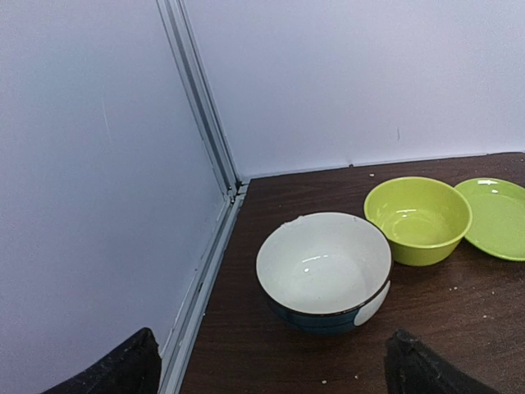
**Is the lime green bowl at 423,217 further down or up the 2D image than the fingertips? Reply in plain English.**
In the 2D image, the lime green bowl at 423,217 appears further up.

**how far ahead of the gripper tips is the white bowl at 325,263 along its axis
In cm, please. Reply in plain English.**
Only counting the approach direction, the white bowl at 325,263 is forward of the fingertip plane by 14.7 cm.

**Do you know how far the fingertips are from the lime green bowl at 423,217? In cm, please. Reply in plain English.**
From the end effector fingertips to the lime green bowl at 423,217 it is 26.5 cm.

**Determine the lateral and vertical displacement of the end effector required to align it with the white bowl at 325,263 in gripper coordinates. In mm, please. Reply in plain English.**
To center the white bowl at 325,263 on the tool axis, the gripper moves 51 mm to the right and 68 mm down.

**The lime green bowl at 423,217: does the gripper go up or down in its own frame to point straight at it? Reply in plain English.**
In gripper coordinates, the vertical direction toward the lime green bowl at 423,217 is down.

